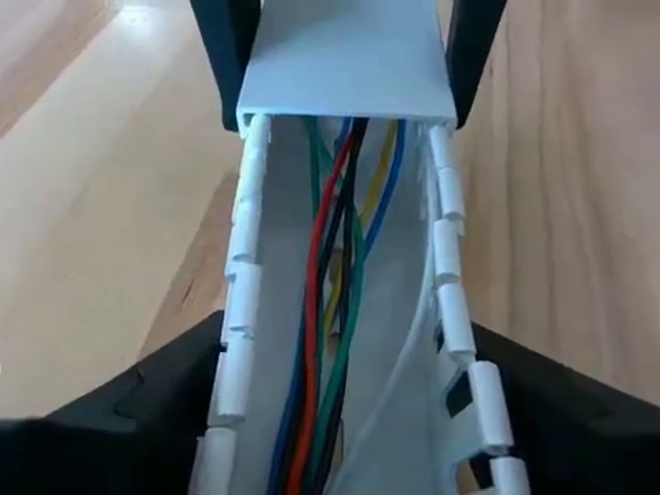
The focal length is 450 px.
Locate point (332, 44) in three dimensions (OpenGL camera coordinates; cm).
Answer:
(0.0, 6.0, -13.2)

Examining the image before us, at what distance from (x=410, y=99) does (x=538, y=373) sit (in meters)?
0.07

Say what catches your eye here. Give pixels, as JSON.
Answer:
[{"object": "cables", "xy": [355, 275]}]

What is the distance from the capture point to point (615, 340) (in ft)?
0.49

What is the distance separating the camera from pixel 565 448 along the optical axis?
0.06 metres

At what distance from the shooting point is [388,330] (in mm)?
138

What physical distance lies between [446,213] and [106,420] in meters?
0.08

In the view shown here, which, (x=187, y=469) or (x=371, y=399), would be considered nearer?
(x=187, y=469)

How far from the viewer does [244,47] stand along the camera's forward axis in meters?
0.13

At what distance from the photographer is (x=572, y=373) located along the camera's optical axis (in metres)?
0.08

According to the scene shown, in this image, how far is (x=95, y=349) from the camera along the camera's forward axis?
141 millimetres

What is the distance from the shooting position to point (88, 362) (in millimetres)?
138

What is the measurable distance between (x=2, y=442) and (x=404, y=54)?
0.421 feet

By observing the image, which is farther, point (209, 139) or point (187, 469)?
point (209, 139)

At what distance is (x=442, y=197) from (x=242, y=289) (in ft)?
0.16

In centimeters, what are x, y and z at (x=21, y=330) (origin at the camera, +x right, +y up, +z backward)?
(-10.5, -2.8, -14.2)

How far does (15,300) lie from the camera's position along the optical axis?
0.15m

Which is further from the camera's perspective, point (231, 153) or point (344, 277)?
point (231, 153)
